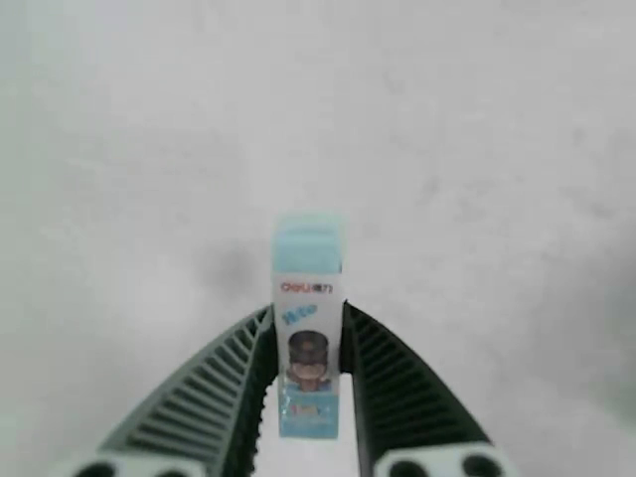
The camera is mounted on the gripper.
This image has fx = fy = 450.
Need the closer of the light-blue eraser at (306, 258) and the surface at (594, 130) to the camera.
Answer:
Looking at the light-blue eraser at (306, 258) and the surface at (594, 130), the camera sits closer to the light-blue eraser at (306, 258).
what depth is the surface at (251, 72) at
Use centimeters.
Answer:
The z-distance from the camera to the surface at (251, 72) is 14.4 cm.
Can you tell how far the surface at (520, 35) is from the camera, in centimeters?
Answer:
The camera sees the surface at (520, 35) at a depth of 13.9 cm.
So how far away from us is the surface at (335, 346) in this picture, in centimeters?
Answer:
The distance between the lens and the surface at (335, 346) is 11.9 cm.
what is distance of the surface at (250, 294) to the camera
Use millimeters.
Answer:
Relative to the camera, the surface at (250, 294) sits at a depth of 172 mm.
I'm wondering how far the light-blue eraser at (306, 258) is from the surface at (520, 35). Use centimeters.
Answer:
The actual distance between the surface at (520, 35) and the light-blue eraser at (306, 258) is close to 9.8 cm.
